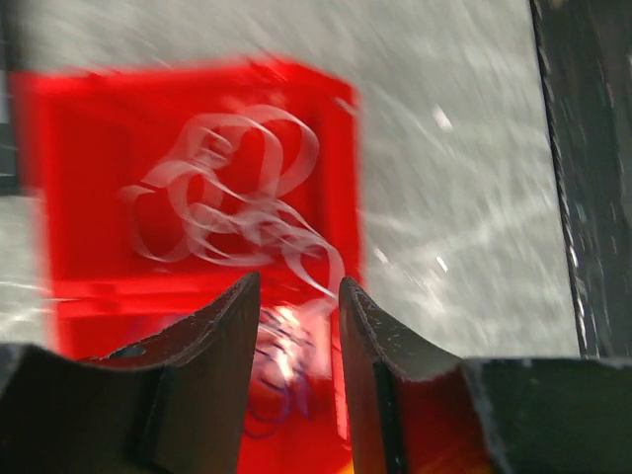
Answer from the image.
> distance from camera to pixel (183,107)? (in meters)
~0.237 m
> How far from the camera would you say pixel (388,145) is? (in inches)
~10.9 in
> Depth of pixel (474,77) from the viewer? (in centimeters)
~27.2 cm
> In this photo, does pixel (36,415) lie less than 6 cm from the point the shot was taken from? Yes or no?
yes
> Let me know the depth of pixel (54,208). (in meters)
~0.207 m
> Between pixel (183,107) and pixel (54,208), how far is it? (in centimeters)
~9.3 cm
